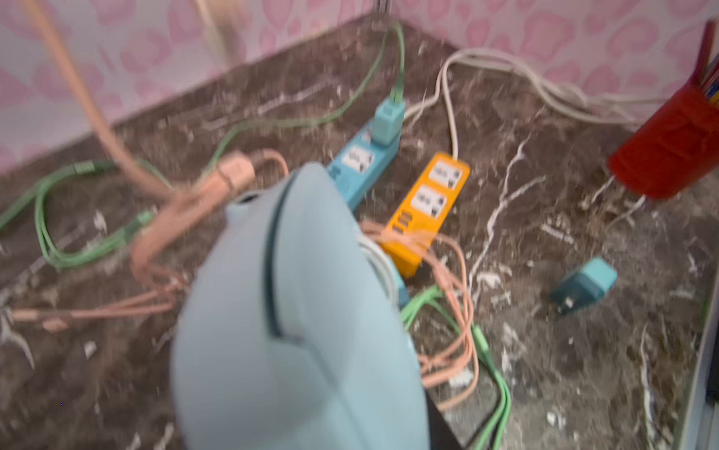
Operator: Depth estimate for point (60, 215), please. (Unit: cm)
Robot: 30.8 cm
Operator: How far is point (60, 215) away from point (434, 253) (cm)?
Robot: 44.2 cm
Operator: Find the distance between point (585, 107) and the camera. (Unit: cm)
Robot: 50.6 cm
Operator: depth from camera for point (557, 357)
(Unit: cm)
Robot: 27.3 cm
